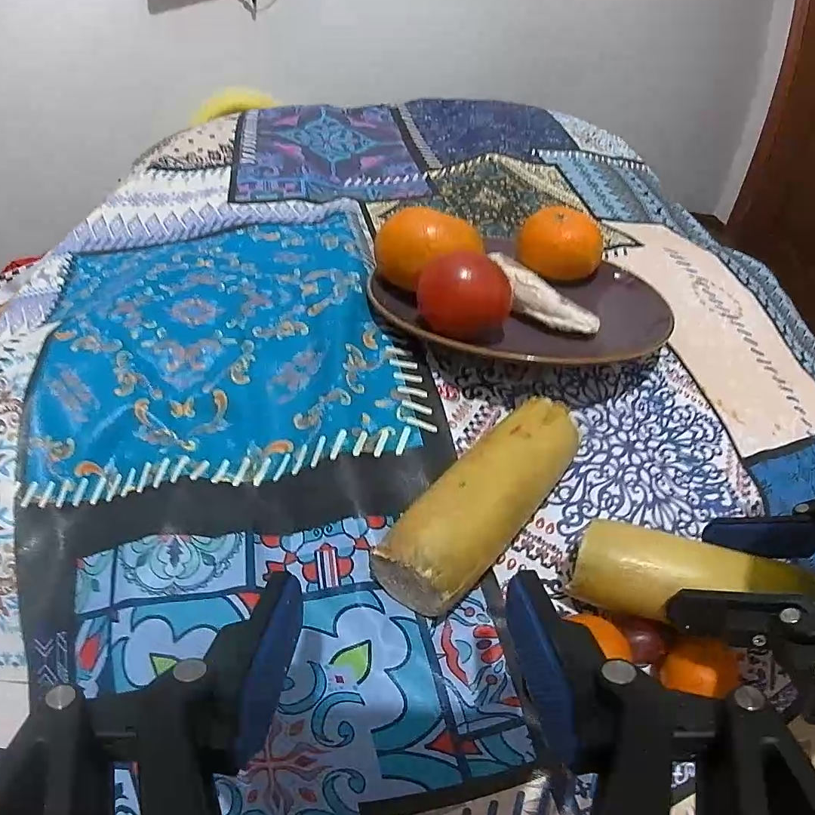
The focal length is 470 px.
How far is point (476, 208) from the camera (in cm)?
36.8
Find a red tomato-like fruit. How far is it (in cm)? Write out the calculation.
Position in the image: (462, 288)
Edges: (416, 295), (511, 295)
Apparent size = 511 - 416 = 95 px
Physical size: about 4.7 cm
Depth = focal length * physical size / apparent size = 470 * 4.7 / 95 = 23.3 cm
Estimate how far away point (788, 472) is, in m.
0.220
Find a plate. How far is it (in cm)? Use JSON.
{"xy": [638, 318], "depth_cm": 25.8}
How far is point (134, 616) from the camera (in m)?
0.153
